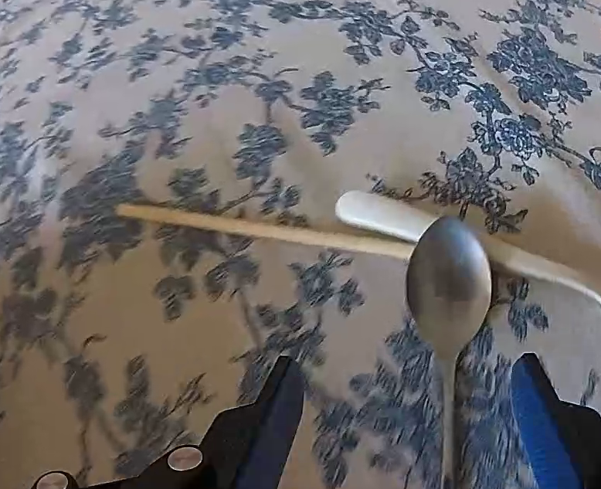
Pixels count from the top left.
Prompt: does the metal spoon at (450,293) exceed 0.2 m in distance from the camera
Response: no

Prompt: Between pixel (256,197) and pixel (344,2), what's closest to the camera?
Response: Pixel (256,197) is in front.

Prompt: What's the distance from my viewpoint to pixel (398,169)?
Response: Depth: 0.190 m.

